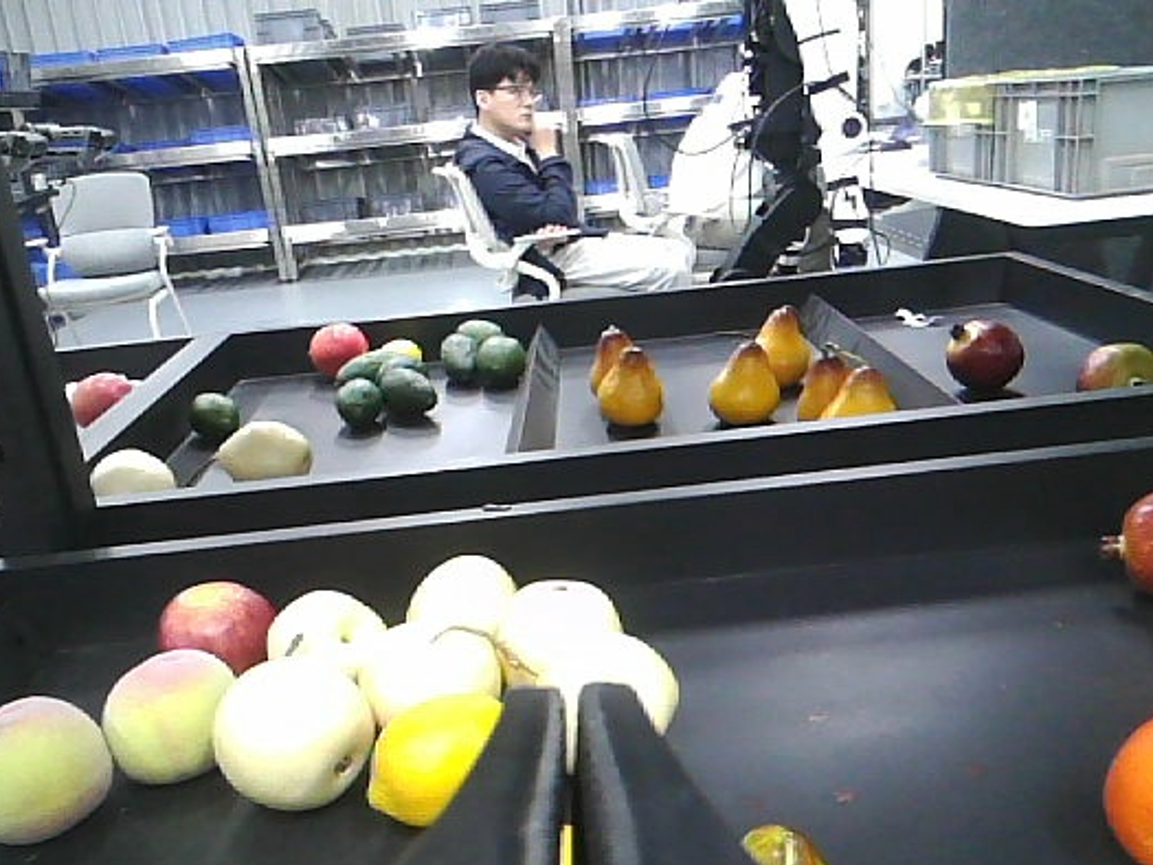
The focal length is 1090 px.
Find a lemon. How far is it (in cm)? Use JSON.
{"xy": [427, 747], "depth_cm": 56.2}
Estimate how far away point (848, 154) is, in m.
2.29
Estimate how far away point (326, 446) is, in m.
1.25
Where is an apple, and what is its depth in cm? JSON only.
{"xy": [984, 350], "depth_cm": 116.4}
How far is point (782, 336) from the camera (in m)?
1.26
